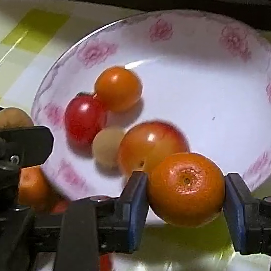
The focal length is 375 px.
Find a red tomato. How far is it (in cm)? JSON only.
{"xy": [83, 119], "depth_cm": 24.6}
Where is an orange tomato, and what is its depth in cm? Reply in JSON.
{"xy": [119, 88], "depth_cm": 25.8}
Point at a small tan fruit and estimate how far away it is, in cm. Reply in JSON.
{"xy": [108, 142], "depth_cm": 23.5}
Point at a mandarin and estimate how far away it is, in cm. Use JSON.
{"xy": [187, 188], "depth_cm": 13.3}
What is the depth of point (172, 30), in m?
0.311
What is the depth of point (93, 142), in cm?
24.0
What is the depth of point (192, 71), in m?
0.296
